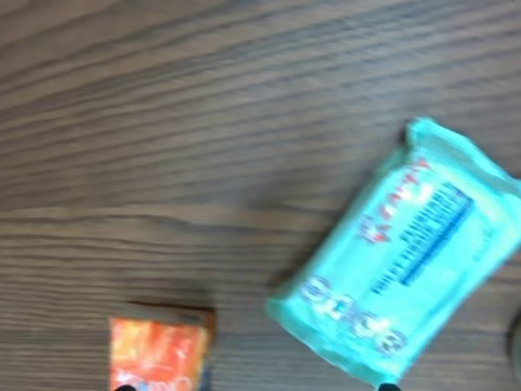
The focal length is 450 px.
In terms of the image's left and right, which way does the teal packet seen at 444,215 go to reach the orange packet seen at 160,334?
left
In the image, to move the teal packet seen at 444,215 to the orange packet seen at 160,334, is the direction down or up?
down
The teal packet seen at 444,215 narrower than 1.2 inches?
No
